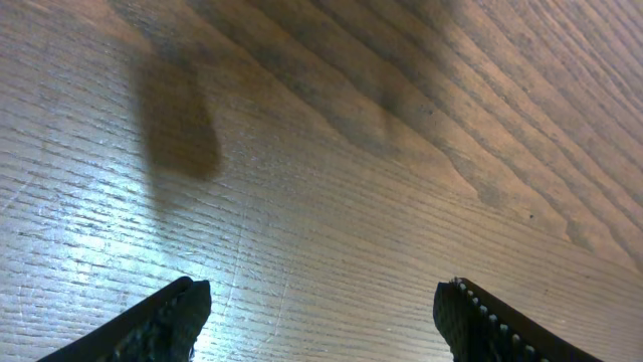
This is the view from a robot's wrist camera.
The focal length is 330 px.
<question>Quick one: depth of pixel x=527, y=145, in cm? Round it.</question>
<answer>17 cm.</answer>
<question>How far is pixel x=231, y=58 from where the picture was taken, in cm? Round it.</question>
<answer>12 cm.</answer>
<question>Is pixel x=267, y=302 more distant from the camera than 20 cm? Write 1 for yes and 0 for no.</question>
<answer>0</answer>
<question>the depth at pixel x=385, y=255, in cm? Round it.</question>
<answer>16 cm.</answer>
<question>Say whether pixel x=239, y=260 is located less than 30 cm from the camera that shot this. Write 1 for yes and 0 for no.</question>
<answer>1</answer>
